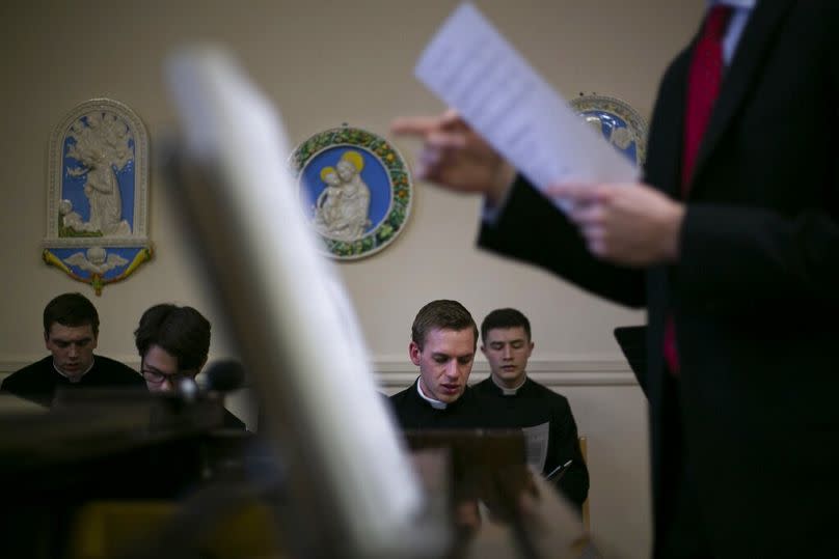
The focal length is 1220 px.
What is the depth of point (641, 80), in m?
4.79
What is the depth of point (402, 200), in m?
4.81
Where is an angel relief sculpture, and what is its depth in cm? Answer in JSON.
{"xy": [98, 194], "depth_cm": 496.5}
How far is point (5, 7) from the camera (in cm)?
514.5
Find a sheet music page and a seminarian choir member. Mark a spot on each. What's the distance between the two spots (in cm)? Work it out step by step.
Sheet music page: at (537, 445), depth ≈ 403.3 cm
Seminarian choir member: at (529, 399), depth ≈ 437.4 cm
Gap in the image plane ≈ 11.7 cm
Depth gap = 437.4 − 403.3 = 34.1 cm
Distance = √(gap in the image plane² + depth gap²) = √(11.7² + 34.1²) = 36.1 cm
